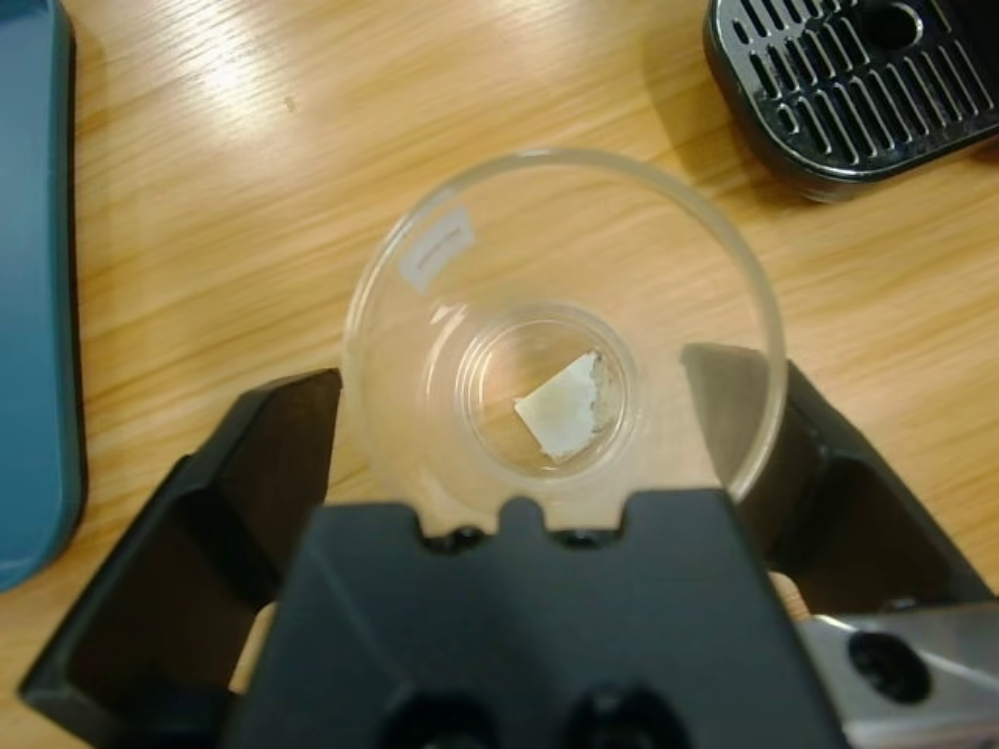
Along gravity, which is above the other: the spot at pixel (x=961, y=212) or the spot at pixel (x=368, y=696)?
the spot at pixel (x=368, y=696)
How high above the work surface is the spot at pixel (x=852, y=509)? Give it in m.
0.080 m
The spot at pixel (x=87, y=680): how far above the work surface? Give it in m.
0.104 m
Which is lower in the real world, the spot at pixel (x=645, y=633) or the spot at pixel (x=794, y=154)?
the spot at pixel (x=794, y=154)
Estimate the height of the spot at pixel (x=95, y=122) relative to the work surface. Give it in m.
0.000 m
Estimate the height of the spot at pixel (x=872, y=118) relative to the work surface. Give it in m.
0.023 m
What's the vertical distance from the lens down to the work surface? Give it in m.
0.156 m
